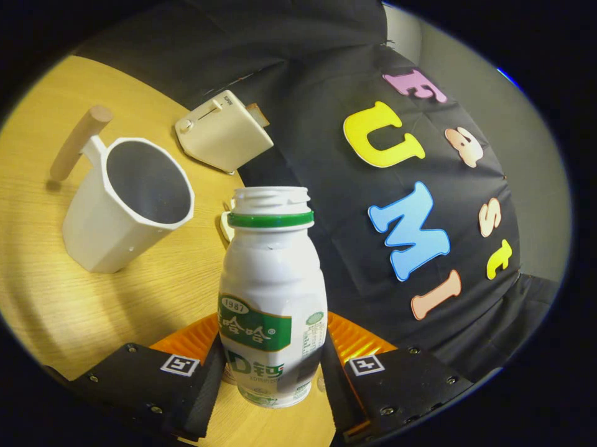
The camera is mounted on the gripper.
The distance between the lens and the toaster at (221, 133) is 0.423 m.
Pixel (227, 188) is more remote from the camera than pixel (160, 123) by 0.193 m.
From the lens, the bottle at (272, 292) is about 0.080 m away.
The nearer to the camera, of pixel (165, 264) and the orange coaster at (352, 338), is the orange coaster at (352, 338).
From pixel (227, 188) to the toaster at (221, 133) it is 0.205 m.
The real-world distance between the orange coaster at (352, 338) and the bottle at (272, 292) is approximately 0.065 m.
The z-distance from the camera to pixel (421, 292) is 0.743 m.
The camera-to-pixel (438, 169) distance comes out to 0.740 m.
